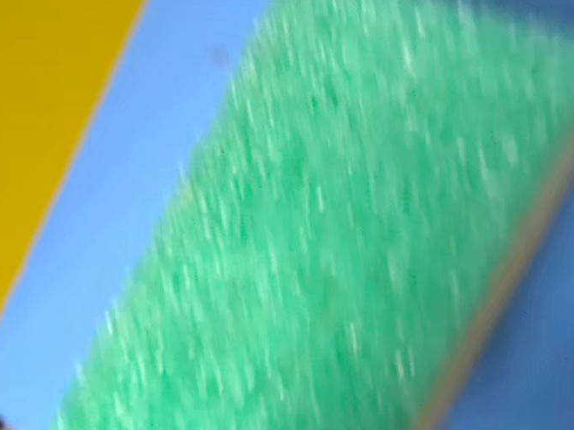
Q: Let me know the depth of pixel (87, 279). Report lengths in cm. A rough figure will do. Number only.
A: 16
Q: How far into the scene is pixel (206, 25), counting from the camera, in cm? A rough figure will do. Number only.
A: 16
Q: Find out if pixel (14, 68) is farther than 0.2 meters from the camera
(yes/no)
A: No.
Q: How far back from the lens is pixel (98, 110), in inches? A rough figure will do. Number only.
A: 7
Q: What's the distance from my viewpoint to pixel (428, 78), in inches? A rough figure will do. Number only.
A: 4
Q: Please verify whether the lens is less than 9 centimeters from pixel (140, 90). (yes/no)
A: No.
